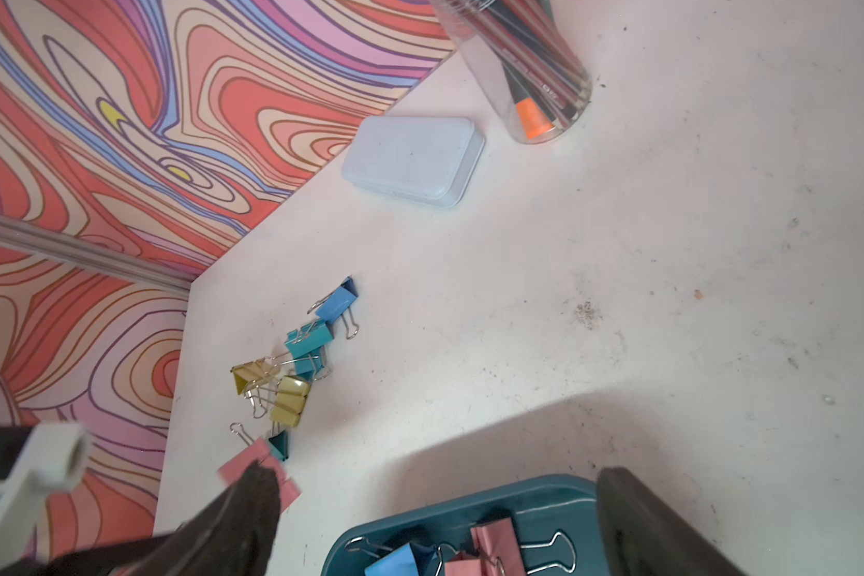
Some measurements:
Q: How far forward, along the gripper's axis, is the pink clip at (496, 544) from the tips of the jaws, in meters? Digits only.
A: 0.079
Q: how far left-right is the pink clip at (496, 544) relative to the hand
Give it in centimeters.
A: right by 3.4
